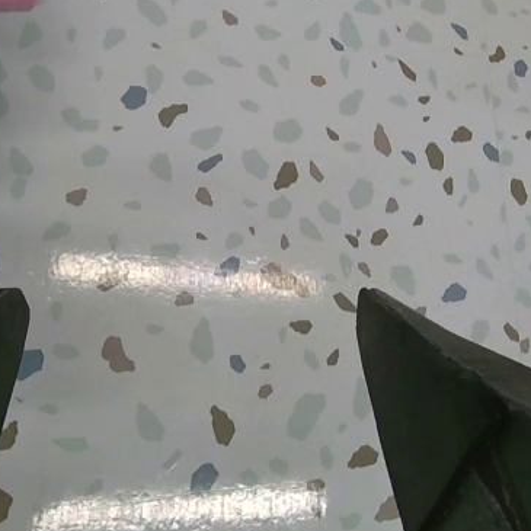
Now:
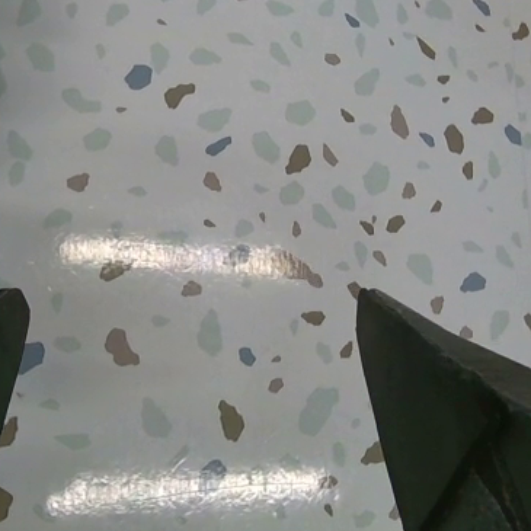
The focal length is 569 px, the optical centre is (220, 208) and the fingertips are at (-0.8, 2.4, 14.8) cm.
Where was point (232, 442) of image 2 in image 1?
[223, 446]
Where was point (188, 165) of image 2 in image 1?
[181, 180]
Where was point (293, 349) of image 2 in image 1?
[281, 357]
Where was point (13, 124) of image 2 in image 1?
[15, 141]
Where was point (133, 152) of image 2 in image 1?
[128, 168]
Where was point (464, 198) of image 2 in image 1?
[445, 212]
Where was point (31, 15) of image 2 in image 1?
[32, 38]
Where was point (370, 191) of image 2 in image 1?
[354, 205]
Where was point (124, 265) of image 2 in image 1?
[120, 276]
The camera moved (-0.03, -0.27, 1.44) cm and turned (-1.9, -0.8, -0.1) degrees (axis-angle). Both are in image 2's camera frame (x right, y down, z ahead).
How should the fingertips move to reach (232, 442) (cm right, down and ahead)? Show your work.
In image 1: (223, 446)
Lens distortion: small
With the camera's turn undone = (223, 446) rotated by (1.9, 0.8, 0.1) degrees = (230, 424)
Parallax in y = 424 - 442 = -18 px
Pixels from centre = 424 - 208 = 216 px
Depth = (focal length * move down - pixels from centre * move ahead) / parallax = (569 * (-0.27) - 216 * 1.44) / (-18) = (-153.63 - 311.04) / (-18) = -464.67 / (-18) = 25.8 cm
Right of the camera = (x - centre x) * depth / focal length = (232 - 220) * 25.8 / 569 = 0.5 cm
Down from the camera = (y - centre y) * depth / focal length = (442 - 208) * 25.8 / 569 = 10.6 cm
From the fingertips = (right, down, depth) - fingertips = (0.5, 10.6, 25.8) - (-0.8, 2.4, 14.8) = (1.3, 8.2, 11.0) cm
Is that point where the fingertips would close? no
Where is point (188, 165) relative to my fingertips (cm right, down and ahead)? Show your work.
In image 1: (181, 180)
Lens distortion: small
With the camera's turn undone = (181, 180) rotated by (1.9, 0.8, 0.1) degrees = (189, 161)
Parallax in y = 161 - 165 = -4 px, too small to triangulate
Depth: about 28.8 cm
Right of the camera = (x - centre x) * depth / focal length = (188 - 220) * 28.8 / 569 = -1.6 cm
Down from the camera = (y - centre y) * depth / focal length = (165 - 208) * 28.8 / 569 = -2.2 cm
From the fingertips = (right, down, depth) - fingertips = (-1.6, -2.2, 28.8) - (-0.8, 2.4, 14.8) = (-0.8, -4.6, 14.0) cm
Is that point where the fingertips would close? no
